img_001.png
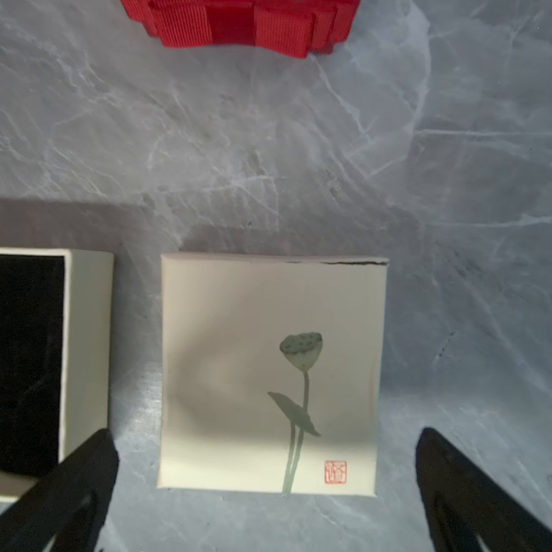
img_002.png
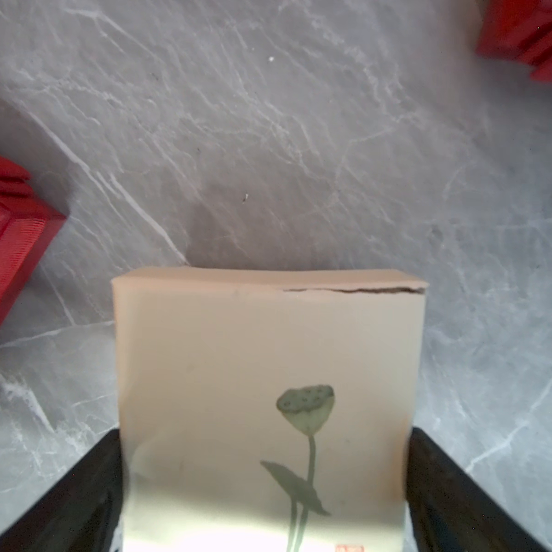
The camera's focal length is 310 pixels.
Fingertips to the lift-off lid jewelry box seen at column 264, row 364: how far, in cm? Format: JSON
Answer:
{"answer_cm": 2.7}
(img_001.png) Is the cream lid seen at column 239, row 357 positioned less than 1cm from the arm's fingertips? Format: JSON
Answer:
{"answer": false}
